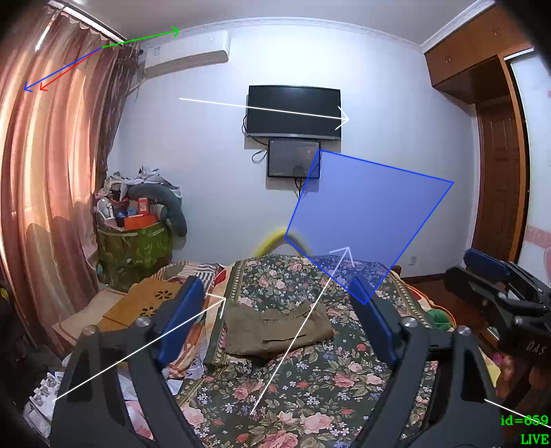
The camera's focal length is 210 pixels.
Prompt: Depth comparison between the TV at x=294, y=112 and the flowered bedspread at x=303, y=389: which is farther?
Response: The TV

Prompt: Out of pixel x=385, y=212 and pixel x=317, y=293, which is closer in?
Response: Pixel x=317, y=293

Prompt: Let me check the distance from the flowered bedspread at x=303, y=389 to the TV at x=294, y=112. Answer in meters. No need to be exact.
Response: 1.7m

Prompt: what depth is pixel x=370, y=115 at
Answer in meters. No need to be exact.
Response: 1.5m

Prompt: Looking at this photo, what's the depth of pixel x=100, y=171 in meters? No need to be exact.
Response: 1.4m

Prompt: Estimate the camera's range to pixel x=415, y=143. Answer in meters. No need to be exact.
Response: 1.6m

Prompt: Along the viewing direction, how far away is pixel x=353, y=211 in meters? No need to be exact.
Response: 1.7m

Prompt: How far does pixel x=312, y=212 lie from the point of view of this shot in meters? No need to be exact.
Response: 1.7m

